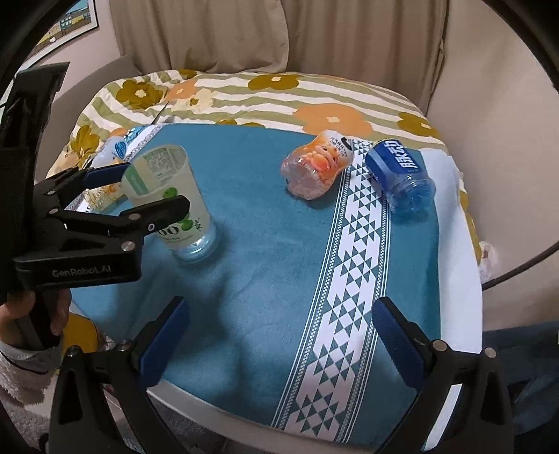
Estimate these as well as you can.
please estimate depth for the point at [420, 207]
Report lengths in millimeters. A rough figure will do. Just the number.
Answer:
229
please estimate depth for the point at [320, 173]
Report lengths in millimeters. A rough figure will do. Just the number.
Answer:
213
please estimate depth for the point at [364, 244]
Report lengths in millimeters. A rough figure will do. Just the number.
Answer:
224
